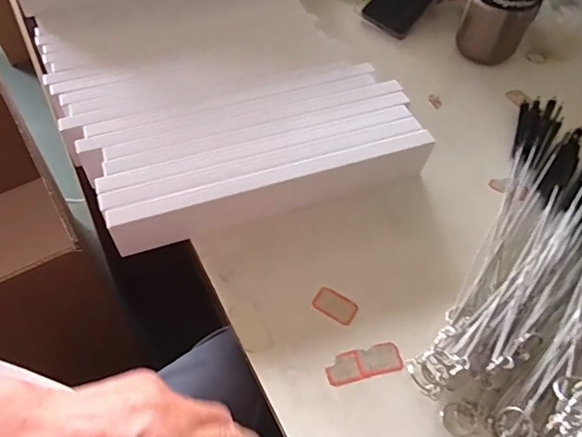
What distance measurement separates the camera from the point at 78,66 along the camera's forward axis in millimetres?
502

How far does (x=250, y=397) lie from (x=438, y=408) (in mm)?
147

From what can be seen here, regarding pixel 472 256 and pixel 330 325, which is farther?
pixel 472 256

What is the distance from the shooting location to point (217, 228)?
0.44 meters

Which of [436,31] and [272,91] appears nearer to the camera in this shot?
[272,91]

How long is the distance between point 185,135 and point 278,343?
21.1 cm

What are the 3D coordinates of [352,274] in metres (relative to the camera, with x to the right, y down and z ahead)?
(0.055, 0.051, 0.428)

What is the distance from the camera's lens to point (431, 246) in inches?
17.73

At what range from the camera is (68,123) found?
0.45m

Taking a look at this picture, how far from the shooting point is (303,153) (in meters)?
0.44

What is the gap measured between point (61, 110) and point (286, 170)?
234 mm

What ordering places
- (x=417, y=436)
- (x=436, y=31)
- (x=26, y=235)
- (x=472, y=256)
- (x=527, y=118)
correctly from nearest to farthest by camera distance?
(x=417, y=436) → (x=472, y=256) → (x=527, y=118) → (x=436, y=31) → (x=26, y=235)

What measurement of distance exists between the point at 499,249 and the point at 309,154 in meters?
0.19

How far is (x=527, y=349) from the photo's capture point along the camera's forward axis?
377 millimetres

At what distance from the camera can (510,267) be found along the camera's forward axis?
0.42 meters

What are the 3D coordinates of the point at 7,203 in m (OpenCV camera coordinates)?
(-0.682, -0.036, 1.097)

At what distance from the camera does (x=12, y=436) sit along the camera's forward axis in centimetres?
24.4

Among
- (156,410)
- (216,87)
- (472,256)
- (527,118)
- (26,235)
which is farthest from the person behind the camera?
(26,235)

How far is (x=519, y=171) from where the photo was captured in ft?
1.62

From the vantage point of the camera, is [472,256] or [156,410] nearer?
[156,410]

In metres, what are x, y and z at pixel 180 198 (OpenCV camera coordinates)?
(-0.096, -0.017, 0.401)

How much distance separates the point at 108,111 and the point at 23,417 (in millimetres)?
300

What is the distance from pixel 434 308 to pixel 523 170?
7.51 inches
